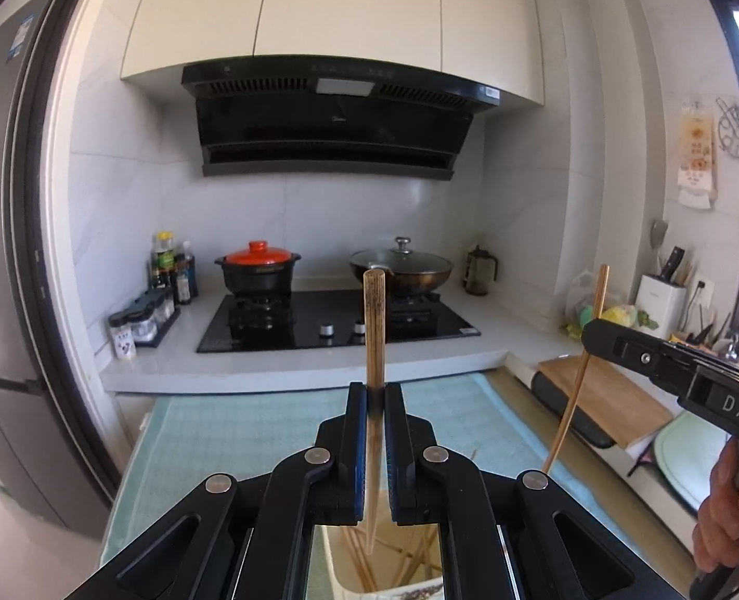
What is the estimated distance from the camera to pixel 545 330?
0.901m

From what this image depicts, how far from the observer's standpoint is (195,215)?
1007 millimetres

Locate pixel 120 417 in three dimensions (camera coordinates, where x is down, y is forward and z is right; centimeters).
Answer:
(28.9, 58.7, -62.8)

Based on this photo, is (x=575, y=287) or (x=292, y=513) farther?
(x=575, y=287)

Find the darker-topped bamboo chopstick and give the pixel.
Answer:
(375, 330)

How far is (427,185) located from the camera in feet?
3.871

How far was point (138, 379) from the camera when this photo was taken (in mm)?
572

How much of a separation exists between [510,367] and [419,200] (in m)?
0.725

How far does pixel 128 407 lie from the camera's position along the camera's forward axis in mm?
591

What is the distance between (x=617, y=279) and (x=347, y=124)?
0.975 m

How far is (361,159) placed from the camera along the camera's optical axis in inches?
40.04

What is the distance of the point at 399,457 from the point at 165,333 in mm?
893

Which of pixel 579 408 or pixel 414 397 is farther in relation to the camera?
pixel 414 397

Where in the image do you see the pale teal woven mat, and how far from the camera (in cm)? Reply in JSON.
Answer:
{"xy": [250, 434], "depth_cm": 53.1}

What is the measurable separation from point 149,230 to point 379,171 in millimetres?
817

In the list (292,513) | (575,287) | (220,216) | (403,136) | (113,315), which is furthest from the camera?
(220,216)

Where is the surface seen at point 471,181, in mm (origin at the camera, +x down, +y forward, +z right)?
(-488, 1213, 419)

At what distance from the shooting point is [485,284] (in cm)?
121.9

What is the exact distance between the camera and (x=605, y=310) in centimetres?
71.9
